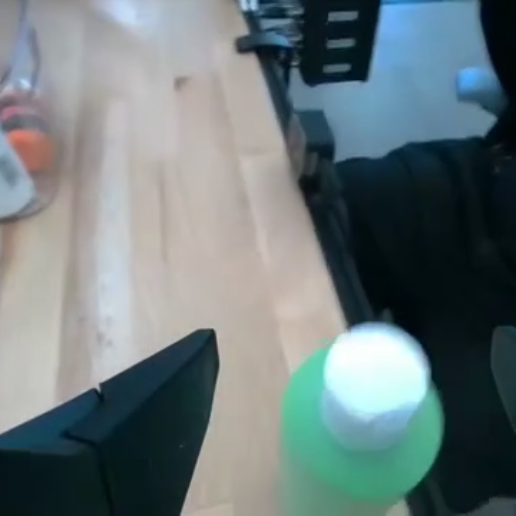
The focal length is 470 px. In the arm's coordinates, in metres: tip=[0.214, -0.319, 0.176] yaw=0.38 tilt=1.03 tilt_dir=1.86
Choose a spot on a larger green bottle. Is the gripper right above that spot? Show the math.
Larger green bottle: at (360, 400)
Spot straight below the gripper: (327, 402)
Offset right in the picture ≈ 0.010 m
Offset up in the picture ≈ 0.000 m
Picture right, in the arm's axes = (cos(yaw), sin(yaw)) = (cos(0.38), sin(0.38)) = (0.929, 0.371)
Picture up, in the arm's axes = (-sin(yaw), cos(yaw)) = (-0.371, 0.929)
Move = offset right × picture right + offset up × picture up = 0.010 × (0.929, 0.371) + 0.000 × (-0.371, 0.929) = (0.009, 0.004) m
Target = tip + move = (0.214, -0.319) + (0.009, 0.004) = (0.223, -0.315) m
Length of the move = √(0.009² + 0.004²) = 0.010 m
Lined up (within 0.02 m)? 0.010 < 0.02, so yes
